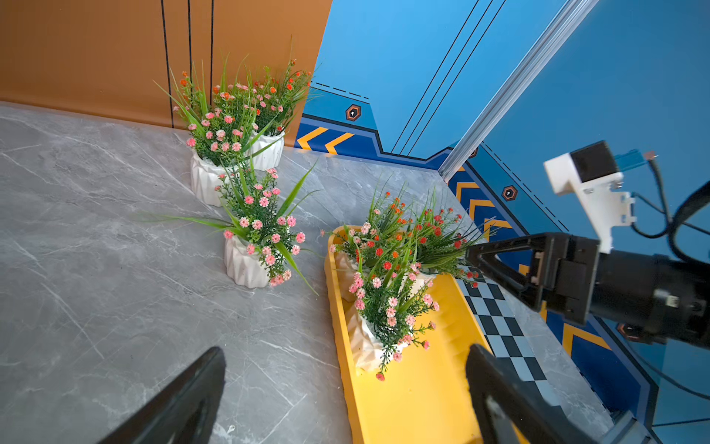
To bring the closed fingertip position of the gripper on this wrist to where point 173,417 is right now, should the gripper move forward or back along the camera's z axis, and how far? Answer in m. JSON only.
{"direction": "back", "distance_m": 0.030}

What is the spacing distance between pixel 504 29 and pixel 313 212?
0.65 m

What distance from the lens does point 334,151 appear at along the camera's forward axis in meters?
0.75

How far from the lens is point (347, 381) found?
1.025 feet

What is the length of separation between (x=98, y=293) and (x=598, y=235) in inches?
21.08

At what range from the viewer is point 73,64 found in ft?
1.41

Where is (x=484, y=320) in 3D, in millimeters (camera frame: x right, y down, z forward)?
(267, 187, 483)

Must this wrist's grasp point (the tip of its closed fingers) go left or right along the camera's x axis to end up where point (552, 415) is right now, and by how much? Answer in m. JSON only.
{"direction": "right", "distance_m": 0.052}

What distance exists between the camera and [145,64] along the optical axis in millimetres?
460

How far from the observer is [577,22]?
0.64 meters

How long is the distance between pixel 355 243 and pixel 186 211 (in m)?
0.30

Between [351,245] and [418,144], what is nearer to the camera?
[351,245]

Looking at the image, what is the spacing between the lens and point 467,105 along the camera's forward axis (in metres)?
0.78

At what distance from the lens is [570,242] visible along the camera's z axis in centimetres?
21.0

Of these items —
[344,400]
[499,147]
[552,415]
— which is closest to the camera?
[552,415]

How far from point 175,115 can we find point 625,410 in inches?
45.70

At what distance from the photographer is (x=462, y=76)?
697mm

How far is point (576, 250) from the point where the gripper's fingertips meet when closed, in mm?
218

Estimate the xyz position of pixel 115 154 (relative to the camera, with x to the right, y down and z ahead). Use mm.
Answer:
(-406, -104, 435)

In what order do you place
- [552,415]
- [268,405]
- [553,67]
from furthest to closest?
[553,67] > [268,405] > [552,415]

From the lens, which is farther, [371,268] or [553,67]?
[553,67]

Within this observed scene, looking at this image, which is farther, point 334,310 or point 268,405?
point 334,310

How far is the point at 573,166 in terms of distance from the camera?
23.3 centimetres

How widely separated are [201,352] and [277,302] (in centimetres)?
11.2

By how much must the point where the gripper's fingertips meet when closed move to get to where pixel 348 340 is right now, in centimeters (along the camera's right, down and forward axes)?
(0.1, 9.7, 22.2)

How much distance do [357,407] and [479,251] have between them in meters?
0.21

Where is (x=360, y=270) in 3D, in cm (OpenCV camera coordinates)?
(1.6, 6.0, 30.3)
